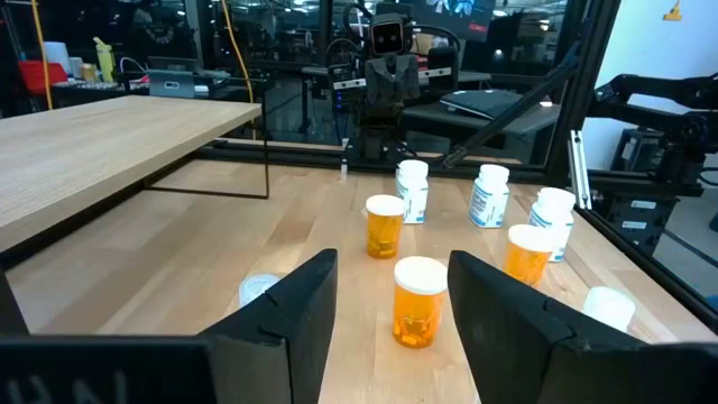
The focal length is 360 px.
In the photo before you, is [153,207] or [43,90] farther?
[43,90]

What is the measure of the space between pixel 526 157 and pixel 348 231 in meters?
0.661

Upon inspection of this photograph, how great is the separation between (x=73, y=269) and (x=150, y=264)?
0.075 m

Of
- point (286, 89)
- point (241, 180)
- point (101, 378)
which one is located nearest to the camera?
point (101, 378)

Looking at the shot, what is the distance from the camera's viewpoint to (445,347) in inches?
12.39

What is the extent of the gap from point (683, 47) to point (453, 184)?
8.104 feet

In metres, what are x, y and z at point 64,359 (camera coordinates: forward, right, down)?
(0.035, -0.029, 0.015)

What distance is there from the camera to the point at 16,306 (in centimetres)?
17.6

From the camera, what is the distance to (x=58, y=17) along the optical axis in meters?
2.346

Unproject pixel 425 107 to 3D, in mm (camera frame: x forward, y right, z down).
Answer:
(1097, 192, -298)

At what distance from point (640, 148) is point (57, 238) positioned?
387.3cm

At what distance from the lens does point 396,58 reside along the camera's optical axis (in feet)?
1.654

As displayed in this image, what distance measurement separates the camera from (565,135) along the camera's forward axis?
68.7cm

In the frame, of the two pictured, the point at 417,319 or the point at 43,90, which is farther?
the point at 43,90

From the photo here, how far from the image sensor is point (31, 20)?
2062mm

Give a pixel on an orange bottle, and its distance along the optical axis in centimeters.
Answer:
(417,302), 29.1 centimeters

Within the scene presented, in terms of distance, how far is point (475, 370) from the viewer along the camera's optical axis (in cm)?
8.6

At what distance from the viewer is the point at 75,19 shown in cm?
238.9
